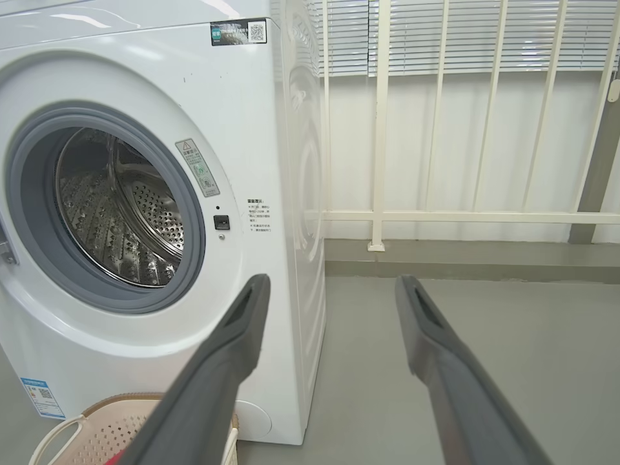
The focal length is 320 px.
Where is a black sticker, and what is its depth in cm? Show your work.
Pixel: (237, 33)
Opposite edges: (210, 33), (267, 30)
Apparent span = √((267 - 210)² + (33 - 30)²) = 57 px
Physical span ≈ 6.7 cm
Distance = focal length · physical span / apparent span = 320 · 6.7 / 57 = 37.6 cm
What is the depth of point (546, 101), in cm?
107.6
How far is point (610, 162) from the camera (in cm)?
113.1
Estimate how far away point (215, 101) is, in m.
0.382
